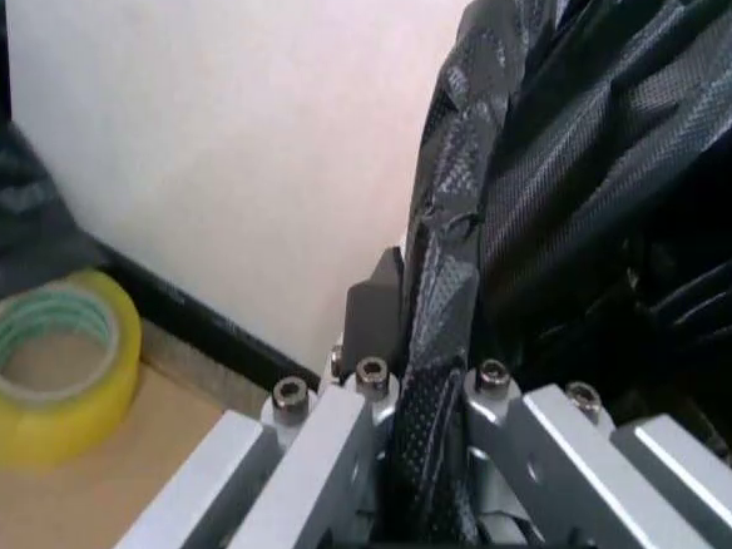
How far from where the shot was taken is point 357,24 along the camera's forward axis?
0.305 m

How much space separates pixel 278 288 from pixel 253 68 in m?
0.165

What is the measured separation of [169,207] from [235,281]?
0.273ft

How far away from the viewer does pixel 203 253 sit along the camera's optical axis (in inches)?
16.51

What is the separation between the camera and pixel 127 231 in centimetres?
42.6

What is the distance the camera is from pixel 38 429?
0.935 feet

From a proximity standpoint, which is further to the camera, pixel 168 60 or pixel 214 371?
pixel 214 371

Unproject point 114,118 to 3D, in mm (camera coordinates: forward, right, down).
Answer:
(373, -231, -107)

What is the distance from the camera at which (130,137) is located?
0.379 meters

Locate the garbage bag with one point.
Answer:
(575, 184)

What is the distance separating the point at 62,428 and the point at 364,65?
300mm

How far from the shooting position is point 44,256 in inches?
14.67

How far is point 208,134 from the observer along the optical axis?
1.195 feet

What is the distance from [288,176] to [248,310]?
13.4cm

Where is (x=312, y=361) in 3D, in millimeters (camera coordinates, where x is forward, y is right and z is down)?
(456, -59, 74)

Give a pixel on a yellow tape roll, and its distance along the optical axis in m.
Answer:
(49,366), 0.330 m

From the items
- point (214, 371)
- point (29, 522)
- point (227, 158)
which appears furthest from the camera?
point (214, 371)

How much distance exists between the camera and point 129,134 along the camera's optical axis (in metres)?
0.377

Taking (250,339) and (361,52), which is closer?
(361,52)
